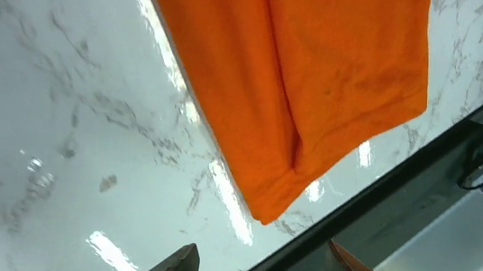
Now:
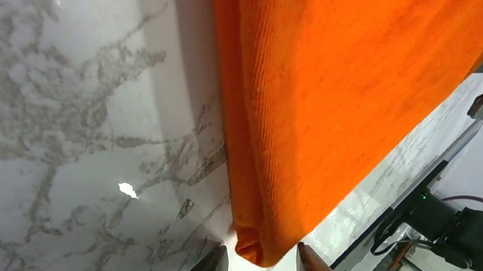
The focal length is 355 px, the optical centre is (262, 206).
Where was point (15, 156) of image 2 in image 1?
out of view
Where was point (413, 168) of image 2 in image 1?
out of view
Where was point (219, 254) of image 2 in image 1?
on the gripper
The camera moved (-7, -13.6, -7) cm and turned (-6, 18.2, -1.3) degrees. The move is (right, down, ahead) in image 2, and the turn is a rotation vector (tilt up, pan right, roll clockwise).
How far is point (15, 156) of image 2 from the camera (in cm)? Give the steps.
Same point in image 1: out of view, so can't triangulate
Depth by eye ≈ 6.0 cm
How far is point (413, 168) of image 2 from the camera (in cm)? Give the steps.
Same point in image 1: out of view, so can't triangulate
Depth by eye ≈ 41.6 cm
